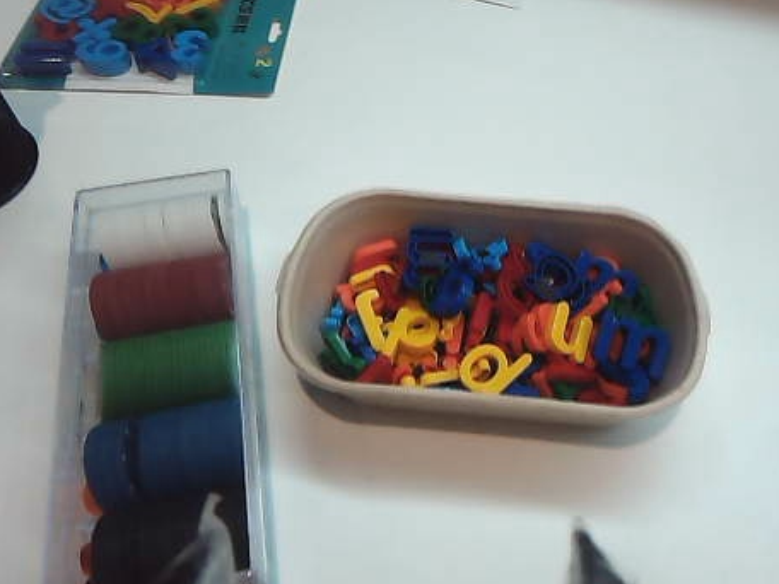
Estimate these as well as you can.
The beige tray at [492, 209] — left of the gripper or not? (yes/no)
no
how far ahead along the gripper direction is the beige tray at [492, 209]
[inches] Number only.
10.8
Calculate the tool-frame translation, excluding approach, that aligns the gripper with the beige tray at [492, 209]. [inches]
right by 0.6, down by 4.2
